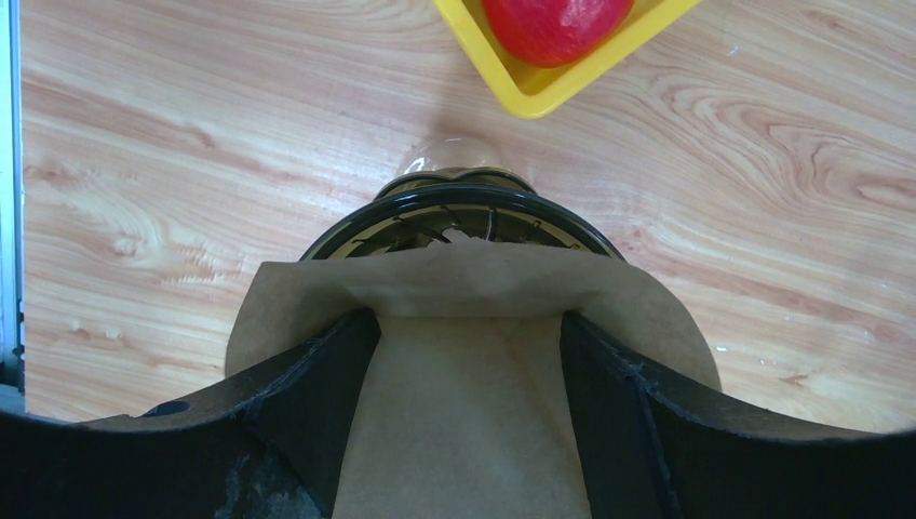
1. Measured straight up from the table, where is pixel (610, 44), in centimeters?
6.2 cm
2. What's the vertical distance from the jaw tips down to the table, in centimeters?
18.4 cm
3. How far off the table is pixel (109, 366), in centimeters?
0.0 cm
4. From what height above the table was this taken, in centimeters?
31.8 cm
